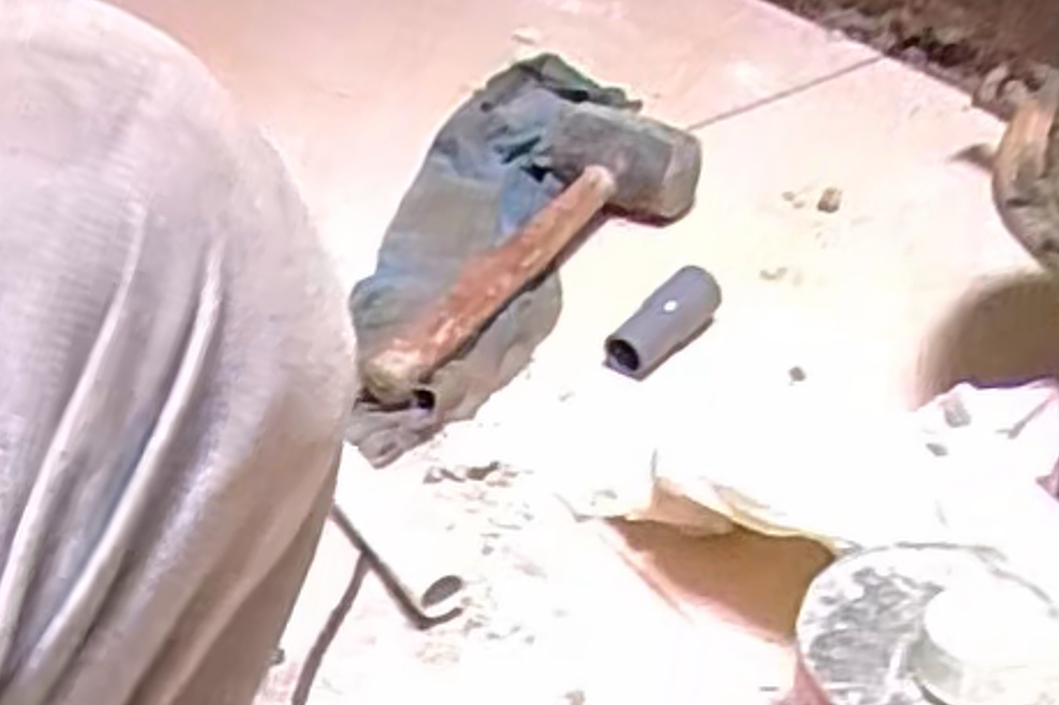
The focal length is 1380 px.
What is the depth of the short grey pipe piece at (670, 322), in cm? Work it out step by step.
Endpoints: (610, 368), (714, 277)
Physical span ≈ 7.8 cm
Span in the image = sqrt((714 - 610)^2 + (368 - 277)^2) = 138 px
Distance from the camera = focal length * physical span / span in the image = 1380 * 7.8 / 138 = 78.0 cm
